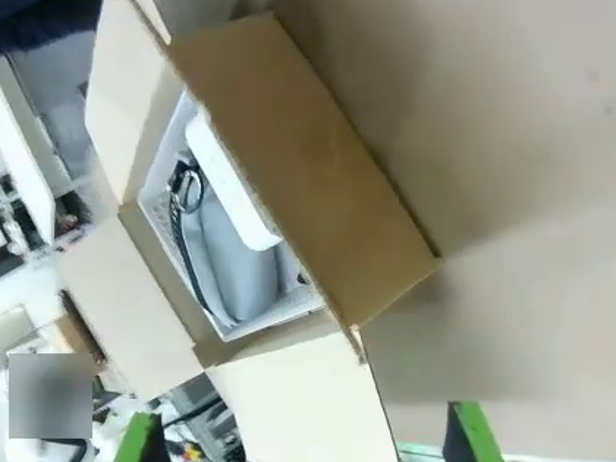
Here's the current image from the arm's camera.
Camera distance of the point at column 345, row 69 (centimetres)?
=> Relative to the camera, the point at column 345, row 69 sits at a depth of 43 cm.
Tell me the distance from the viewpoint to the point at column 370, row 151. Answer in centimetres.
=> The depth of the point at column 370, row 151 is 46 cm.
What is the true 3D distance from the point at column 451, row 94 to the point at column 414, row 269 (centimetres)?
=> The straight-line distance between the point at column 451, row 94 and the point at column 414, row 269 is 14 cm.
